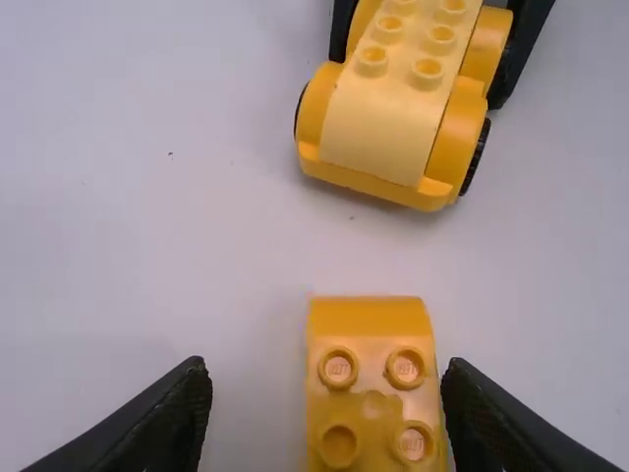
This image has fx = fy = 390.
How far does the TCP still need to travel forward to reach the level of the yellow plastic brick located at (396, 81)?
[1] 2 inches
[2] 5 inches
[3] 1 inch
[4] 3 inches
1
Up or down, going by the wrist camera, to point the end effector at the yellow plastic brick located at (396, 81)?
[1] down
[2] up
2
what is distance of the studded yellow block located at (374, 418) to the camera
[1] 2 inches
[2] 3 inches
2
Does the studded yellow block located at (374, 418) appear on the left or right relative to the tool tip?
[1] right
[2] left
1
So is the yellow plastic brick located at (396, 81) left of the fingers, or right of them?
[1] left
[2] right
2
